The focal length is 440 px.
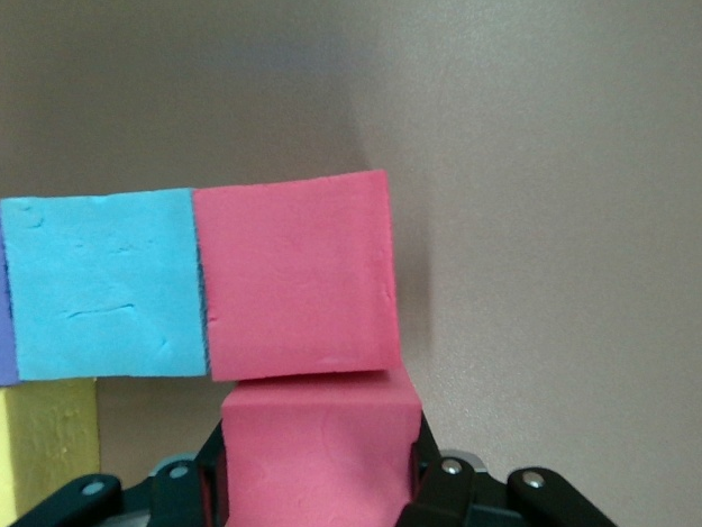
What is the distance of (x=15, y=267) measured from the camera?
0.435 ft

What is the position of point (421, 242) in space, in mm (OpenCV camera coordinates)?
(31, -9, 190)

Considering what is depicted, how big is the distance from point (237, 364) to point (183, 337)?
0.061 feet

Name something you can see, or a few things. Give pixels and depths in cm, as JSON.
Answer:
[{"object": "red block", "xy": [320, 450], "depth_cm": 12.3}]

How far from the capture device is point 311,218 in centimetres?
13.1

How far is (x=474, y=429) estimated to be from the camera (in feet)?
0.63

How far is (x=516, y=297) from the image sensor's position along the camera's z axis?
0.19 m

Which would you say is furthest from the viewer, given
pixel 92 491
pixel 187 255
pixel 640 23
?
pixel 640 23

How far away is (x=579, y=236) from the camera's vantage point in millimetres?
187

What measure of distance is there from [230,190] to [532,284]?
0.436ft

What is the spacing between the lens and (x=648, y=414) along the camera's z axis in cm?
19.0

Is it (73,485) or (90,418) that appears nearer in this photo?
(73,485)

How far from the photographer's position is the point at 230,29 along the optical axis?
0.618 ft

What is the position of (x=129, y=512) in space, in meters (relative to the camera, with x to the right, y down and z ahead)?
(-0.053, 0.060, 0.104)

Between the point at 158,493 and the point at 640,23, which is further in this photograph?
the point at 640,23

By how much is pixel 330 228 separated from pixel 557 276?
0.371 feet

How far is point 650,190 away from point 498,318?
0.09 m

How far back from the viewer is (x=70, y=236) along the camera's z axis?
13.2cm
